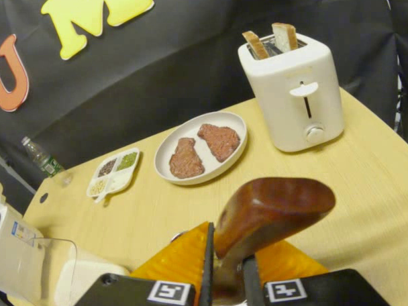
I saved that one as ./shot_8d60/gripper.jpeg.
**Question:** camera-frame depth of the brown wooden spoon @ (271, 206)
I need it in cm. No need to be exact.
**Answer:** roughly 7 cm

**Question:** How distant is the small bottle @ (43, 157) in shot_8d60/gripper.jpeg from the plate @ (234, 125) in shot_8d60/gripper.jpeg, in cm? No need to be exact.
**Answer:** roughly 62 cm

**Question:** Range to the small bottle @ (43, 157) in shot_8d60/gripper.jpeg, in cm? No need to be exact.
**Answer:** roughly 57 cm

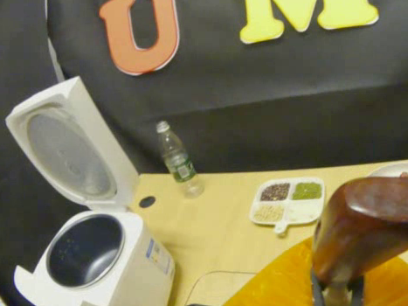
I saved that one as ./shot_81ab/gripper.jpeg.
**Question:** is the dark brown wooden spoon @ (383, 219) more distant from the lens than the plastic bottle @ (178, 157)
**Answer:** no

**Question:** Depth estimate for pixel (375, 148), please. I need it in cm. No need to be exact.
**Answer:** roughly 68 cm

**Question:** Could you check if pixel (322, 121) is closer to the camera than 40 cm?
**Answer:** no

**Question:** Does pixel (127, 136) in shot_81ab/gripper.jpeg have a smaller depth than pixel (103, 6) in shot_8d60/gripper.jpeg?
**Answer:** no

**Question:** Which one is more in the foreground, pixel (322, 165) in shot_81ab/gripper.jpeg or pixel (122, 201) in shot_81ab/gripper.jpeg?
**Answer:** pixel (122, 201) in shot_81ab/gripper.jpeg

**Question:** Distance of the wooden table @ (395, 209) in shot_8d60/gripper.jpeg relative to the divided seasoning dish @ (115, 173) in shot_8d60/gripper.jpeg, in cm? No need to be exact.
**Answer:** roughly 58 cm

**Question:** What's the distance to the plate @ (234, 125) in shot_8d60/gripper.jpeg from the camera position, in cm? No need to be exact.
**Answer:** roughly 45 cm

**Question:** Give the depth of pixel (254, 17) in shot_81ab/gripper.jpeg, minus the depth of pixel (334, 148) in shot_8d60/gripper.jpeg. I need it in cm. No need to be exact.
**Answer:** 37 cm

